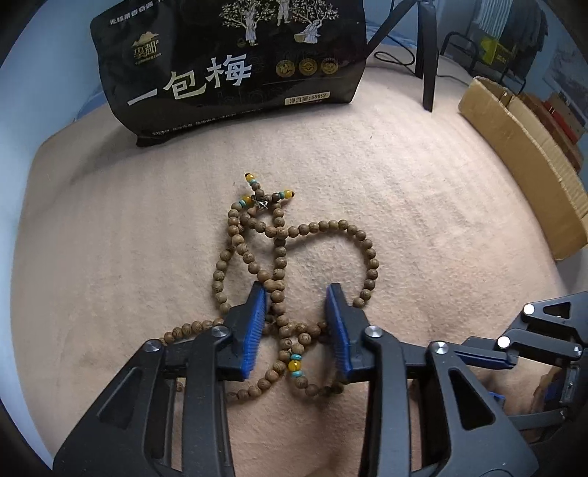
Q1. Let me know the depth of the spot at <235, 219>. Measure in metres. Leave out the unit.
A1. 0.134

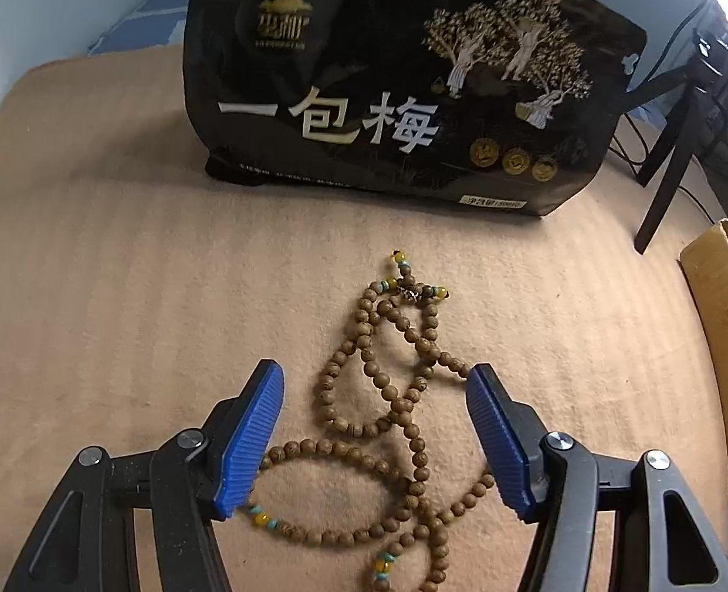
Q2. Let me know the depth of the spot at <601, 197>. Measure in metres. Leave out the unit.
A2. 0.262

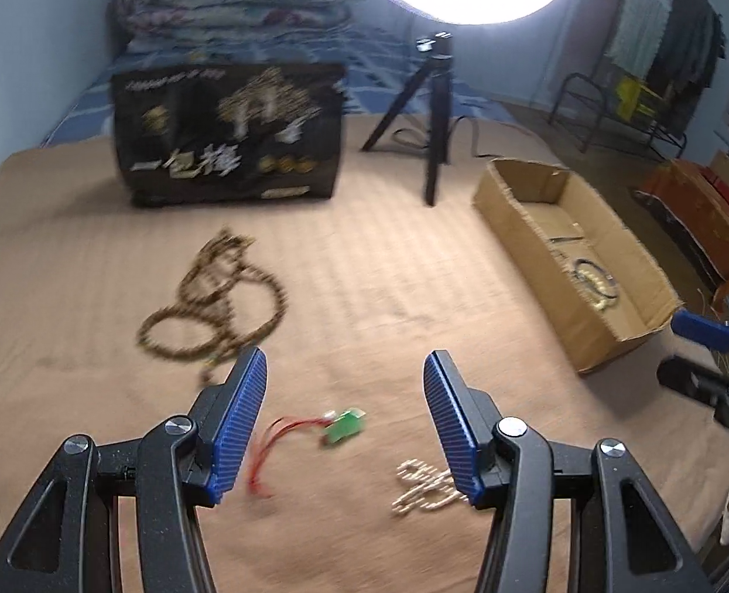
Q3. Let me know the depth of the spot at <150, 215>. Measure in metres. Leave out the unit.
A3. 0.320

